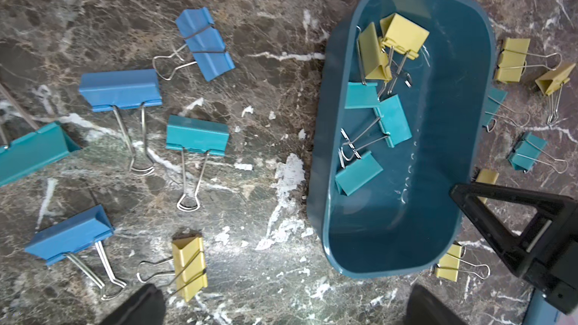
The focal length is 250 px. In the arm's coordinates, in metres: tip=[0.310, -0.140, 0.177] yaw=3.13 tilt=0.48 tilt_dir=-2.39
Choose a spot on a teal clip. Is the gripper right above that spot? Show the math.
Teal clip: at (45, 146)
Spot straight below the gripper: (222, 186)
Gap right in the picture ≈ -0.128 m
Gap up in the picture ≈ 0.045 m
Picture right, in the arm's axes = (cos(yaw), sin(yaw)) = (cos(3.13), sin(3.13)) = (-1.000, 0.012)
Picture up, in the arm's axes = (-sin(yaw), cos(yaw)) = (-0.012, -1.000)
Move = gap right * picture right + gap up * picture up = -0.128 * (-1.000, 0.012) + 0.045 * (-0.012, -1.000) = (0.127, -0.047) m
Goal = tip + move = (0.310, -0.140) + (0.127, -0.047) = (0.437, -0.187) m
Distance to move = sqrt(0.127^2 + (-0.047)^2) = 0.135 m
Lined up (within 0.02 m)? 0.135 >= 0.02, so no
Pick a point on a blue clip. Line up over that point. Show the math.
Blue clip: at (390, 112)
Spot straight below the gripper: (222, 186)
Gap right in the picture ≈ 0.178 m
Gap up in the picture ≈ 0.065 m
Picture right, in the arm's axes = (cos(yaw), sin(yaw)) = (cos(3.13), sin(3.13)) = (-1.000, 0.012)
Picture up, in the arm's axes = (-sin(yaw), cos(yaw)) = (-0.012, -1.000)
Move = gap right * picture right + gap up * picture up = 0.178 * (-1.000, 0.012) + 0.065 * (-0.012, -1.000) = (-0.179, -0.063) m
Goal = tip + move = (0.310, -0.140) + (-0.179, -0.063) = (0.131, -0.203) m
Distance to move = sqrt((-0.179)^2 + (-0.063)^2) = 0.190 m
Lined up before moving (within 0.02 m)? 0.190 >= 0.02, so no
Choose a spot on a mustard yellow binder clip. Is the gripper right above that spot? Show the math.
Mustard yellow binder clip: at (511, 61)
Spot straight below the gripper: (222, 186)
Gap right in the picture ≈ 0.366 m
Gap up in the picture ≈ 0.126 m
Picture right, in the arm's axes = (cos(yaw), sin(yaw)) = (cos(3.13), sin(3.13)) = (-1.000, 0.012)
Picture up, in the arm's axes = (-sin(yaw), cos(yaw)) = (-0.012, -1.000)
Move = gap right * picture right + gap up * picture up = 0.366 * (-1.000, 0.012) + 0.126 * (-0.012, -1.000) = (-0.368, -0.122) m
Goal = tip + move = (0.310, -0.140) + (-0.368, -0.122) = (-0.058, -0.262) m
Distance to move = sqrt((-0.368)^2 + (-0.122)^2) = 0.388 m
Lined up (within 0.02 m)? 0.388 >= 0.02, so no
